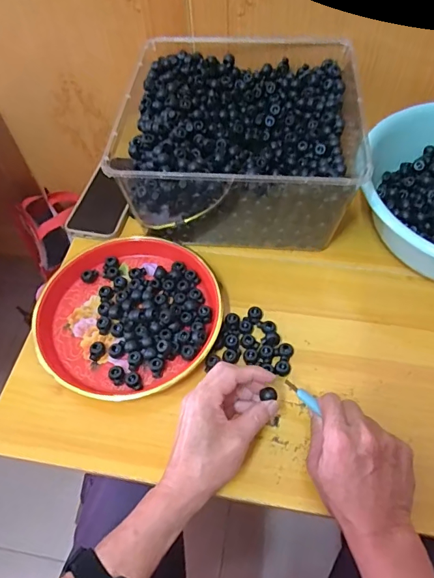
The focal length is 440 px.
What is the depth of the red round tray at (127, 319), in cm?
54.0
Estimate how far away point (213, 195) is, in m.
0.536
